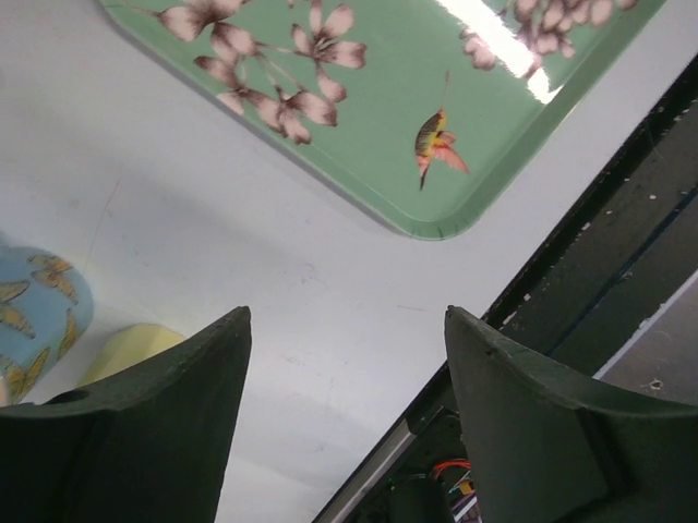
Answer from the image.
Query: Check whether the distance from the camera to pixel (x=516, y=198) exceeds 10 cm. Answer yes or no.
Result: yes
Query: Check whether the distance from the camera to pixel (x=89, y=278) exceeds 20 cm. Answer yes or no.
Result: yes
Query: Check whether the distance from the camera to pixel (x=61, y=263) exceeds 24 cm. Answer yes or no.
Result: yes
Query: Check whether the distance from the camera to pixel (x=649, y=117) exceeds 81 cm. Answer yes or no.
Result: no
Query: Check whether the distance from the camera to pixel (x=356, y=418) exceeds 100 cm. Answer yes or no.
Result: no
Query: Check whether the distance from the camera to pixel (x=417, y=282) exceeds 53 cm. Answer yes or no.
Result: no
